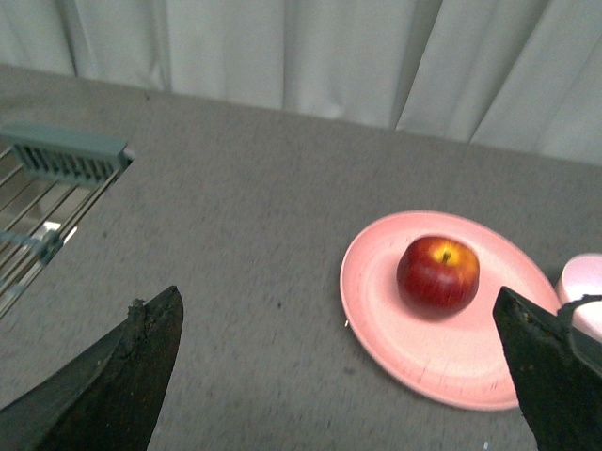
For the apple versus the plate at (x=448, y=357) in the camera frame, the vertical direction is up.
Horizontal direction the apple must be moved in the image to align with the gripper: left.
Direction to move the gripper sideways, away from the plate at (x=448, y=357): left.
